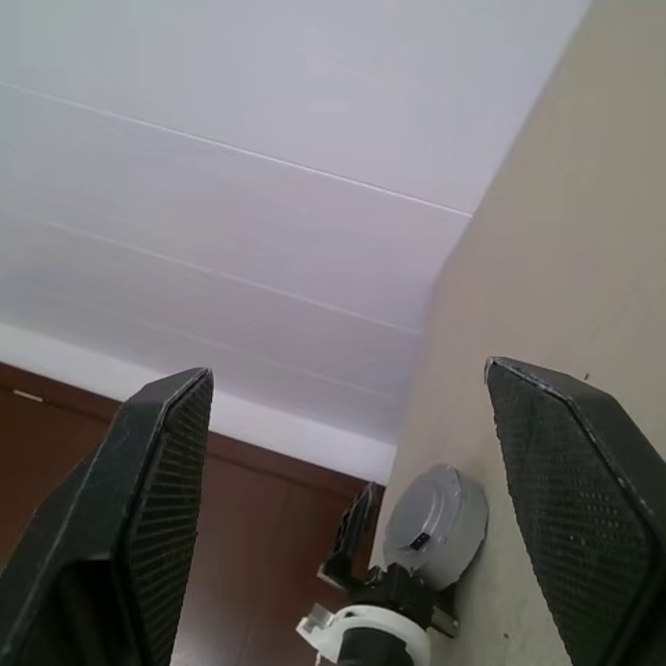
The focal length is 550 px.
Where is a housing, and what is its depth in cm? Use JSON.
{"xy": [436, 516], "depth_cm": 37.8}
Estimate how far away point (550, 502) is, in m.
0.08
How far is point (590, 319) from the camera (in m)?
0.31
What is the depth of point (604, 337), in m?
0.29
